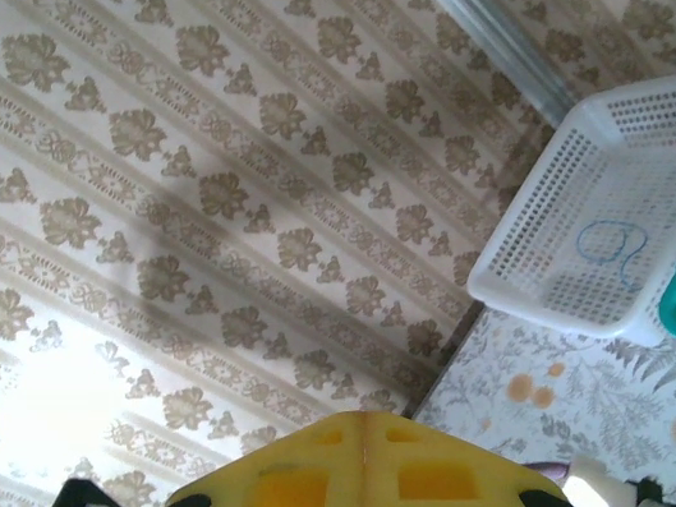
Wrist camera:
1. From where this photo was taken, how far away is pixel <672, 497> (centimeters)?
44.0 centimeters.
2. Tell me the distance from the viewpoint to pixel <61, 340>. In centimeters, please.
About 66.1 centimeters.
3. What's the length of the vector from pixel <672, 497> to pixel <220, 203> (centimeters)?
Around 61.0 centimeters, point to point.
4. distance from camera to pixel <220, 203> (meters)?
I'd estimate 0.702 meters.
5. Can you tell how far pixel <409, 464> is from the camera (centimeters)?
Maybe 7.3 centimeters.
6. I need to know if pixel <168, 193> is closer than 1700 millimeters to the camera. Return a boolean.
true
